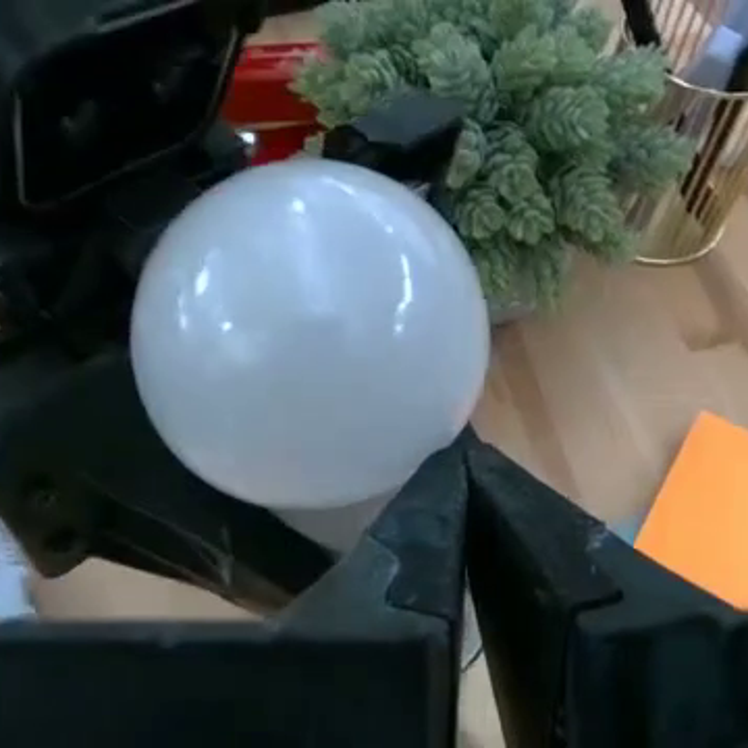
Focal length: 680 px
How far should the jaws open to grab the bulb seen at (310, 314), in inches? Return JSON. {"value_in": 2.3}
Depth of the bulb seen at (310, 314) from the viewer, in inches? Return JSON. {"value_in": 4.0}
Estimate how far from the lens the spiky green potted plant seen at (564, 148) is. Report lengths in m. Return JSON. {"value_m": 0.227}
